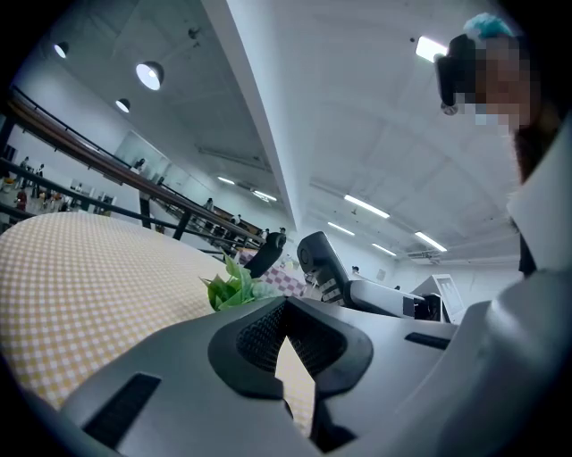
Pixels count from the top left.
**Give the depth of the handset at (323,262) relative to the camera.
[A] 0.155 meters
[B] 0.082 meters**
[A] 0.155 meters

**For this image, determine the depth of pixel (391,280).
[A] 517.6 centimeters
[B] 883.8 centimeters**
[A] 517.6 centimeters

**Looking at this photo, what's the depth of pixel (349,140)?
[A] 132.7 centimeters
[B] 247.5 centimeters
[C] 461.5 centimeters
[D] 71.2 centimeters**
[B] 247.5 centimeters

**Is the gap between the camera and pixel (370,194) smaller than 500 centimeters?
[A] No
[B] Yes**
[B] Yes

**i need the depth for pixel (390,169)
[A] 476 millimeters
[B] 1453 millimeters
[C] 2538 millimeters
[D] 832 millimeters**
[C] 2538 millimeters

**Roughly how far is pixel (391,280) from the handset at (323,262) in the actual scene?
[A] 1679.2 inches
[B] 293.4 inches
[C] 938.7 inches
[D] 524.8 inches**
[B] 293.4 inches

